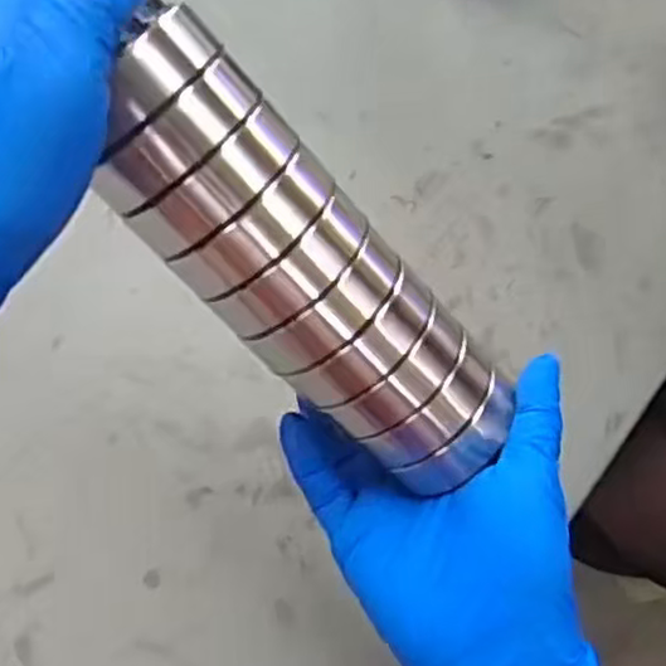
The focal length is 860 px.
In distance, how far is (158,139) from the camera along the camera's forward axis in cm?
28.6

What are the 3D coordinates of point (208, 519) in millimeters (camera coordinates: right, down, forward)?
(-59, 91, 440)

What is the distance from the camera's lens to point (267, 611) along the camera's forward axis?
41.3cm

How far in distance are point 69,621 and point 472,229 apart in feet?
0.96

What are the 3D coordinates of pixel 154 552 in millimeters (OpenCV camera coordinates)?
(-84, 105, 435)

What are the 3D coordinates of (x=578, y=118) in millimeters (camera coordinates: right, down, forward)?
(158, -137, 532)

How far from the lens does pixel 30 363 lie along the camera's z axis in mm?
485

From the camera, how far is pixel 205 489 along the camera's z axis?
0.45m

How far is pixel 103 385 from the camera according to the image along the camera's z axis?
48.0 cm

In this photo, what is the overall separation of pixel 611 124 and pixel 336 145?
17.3 centimetres

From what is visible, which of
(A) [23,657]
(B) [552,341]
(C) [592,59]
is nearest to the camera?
(A) [23,657]

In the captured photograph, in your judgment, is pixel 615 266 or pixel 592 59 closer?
pixel 615 266

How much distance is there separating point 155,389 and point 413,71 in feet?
0.86

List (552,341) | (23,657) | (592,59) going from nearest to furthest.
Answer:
1. (23,657)
2. (552,341)
3. (592,59)

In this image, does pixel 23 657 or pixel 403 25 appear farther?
pixel 403 25

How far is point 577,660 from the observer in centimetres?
29.9

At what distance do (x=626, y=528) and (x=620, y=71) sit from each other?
29.9 cm

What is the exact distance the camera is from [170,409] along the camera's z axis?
0.47 meters

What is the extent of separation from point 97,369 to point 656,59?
1.312ft

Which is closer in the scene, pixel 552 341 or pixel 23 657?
pixel 23 657

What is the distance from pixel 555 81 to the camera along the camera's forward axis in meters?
0.55

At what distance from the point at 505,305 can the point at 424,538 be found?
19.3cm

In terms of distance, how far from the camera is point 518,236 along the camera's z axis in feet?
1.63
